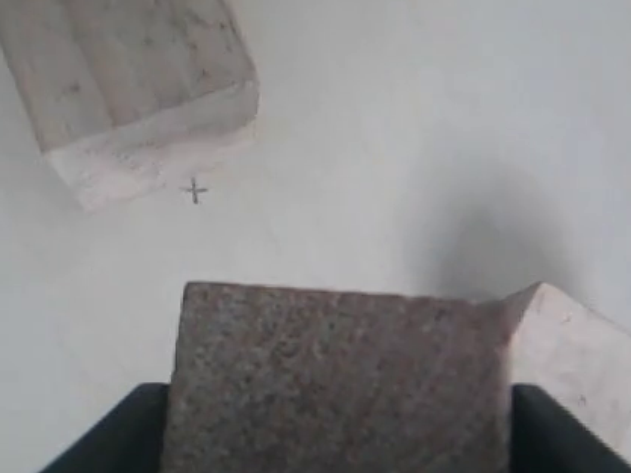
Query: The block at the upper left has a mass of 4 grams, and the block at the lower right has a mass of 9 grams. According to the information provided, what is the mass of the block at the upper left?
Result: The block at the upper left has a mass of 4 grams.
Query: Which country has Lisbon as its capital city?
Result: Portugal
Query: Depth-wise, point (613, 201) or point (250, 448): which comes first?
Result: Weighing point (613, 201) against point (250, 448) for camera distance, the nearer is point (250, 448).
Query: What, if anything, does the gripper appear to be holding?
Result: A dark, speckled block
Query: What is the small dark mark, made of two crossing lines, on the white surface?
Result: A small drawn cross
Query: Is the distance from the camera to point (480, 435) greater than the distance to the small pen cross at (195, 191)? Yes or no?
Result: No
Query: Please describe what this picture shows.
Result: The picture shows a white surface bearing a small drawn cross, with a pale block at the upper left, another pale block at the lower right, and a darker, speckled block close to the camera between dark gripper fingers.
